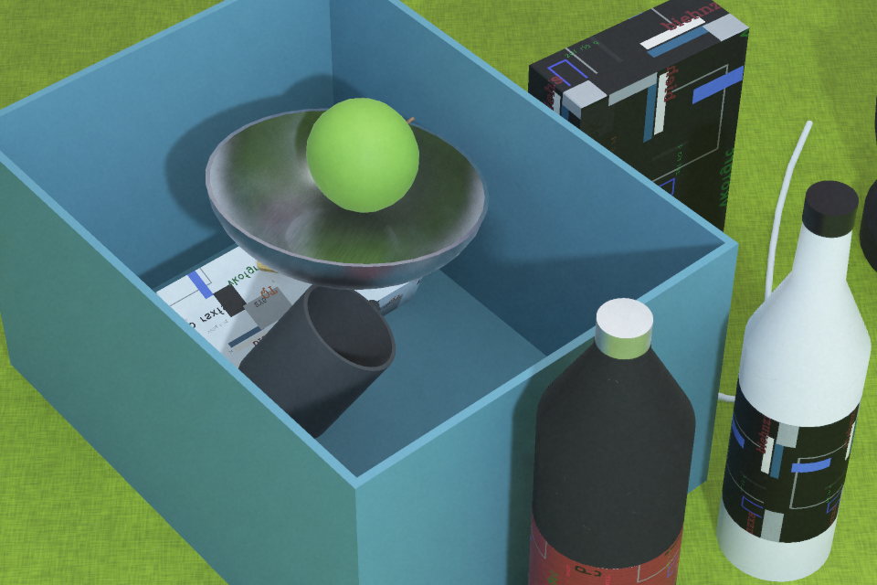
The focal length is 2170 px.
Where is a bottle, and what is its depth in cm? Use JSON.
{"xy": [611, 462], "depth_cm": 116.5}
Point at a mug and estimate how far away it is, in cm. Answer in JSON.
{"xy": [312, 365], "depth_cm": 137.5}
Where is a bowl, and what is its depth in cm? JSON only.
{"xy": [309, 223], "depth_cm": 145.9}
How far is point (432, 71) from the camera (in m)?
1.49
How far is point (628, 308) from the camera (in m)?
1.15
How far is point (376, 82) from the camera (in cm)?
155.8
